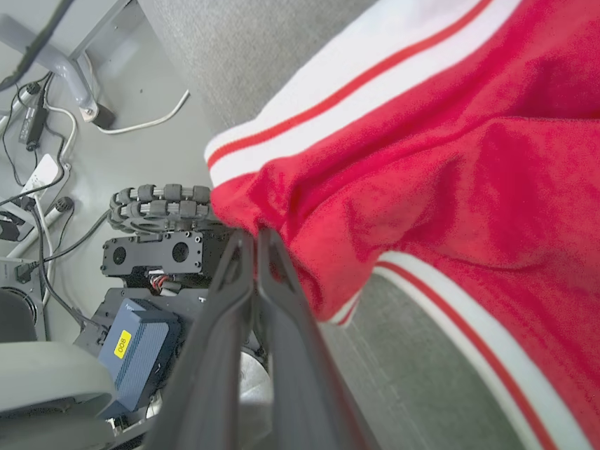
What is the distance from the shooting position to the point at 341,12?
14.5cm

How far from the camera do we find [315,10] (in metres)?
0.151

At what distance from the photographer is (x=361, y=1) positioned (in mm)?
143

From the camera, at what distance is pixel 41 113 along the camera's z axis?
2.790 feet

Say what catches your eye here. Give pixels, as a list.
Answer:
- jersey (505,181)
